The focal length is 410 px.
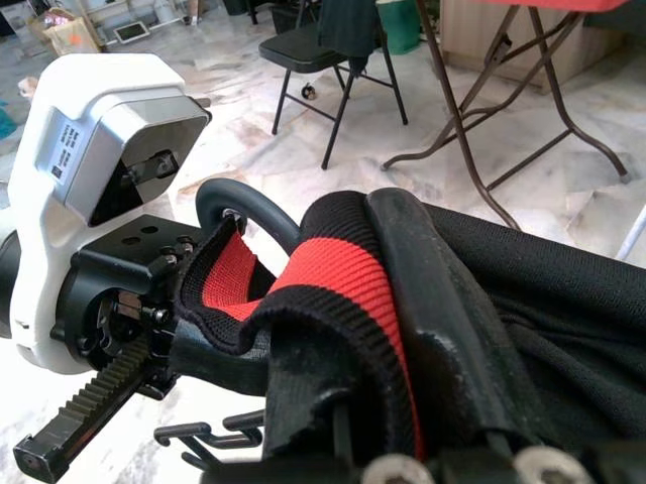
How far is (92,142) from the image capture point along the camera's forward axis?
115 mm

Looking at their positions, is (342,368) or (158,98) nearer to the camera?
(342,368)

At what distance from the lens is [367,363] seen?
3.02 inches

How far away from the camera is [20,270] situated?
13.7 centimetres

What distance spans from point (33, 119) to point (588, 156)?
1274 mm

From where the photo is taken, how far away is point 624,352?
88mm

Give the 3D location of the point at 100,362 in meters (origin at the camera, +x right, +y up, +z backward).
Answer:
(-0.085, -0.047, -0.151)

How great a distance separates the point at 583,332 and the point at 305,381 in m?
0.064

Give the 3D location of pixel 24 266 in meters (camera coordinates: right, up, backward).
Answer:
(-0.103, -0.010, -0.136)

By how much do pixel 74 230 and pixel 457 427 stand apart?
0.450ft

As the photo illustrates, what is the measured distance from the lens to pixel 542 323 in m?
0.094

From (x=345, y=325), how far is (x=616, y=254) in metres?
1.091

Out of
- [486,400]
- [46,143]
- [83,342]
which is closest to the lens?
[486,400]

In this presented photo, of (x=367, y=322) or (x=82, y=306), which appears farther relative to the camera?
(x=82, y=306)

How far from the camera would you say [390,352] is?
8.0 centimetres

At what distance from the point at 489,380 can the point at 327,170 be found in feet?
3.900

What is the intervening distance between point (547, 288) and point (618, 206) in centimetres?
113.6

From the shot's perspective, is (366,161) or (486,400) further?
(366,161)

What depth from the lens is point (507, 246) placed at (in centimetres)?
9.5

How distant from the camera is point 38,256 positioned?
0.135 meters

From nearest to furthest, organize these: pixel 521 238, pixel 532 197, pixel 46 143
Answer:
pixel 521 238 < pixel 46 143 < pixel 532 197

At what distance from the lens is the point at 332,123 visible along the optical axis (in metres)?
1.414

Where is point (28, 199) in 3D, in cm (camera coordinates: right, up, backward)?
(-9.5, 1.2, -12.7)
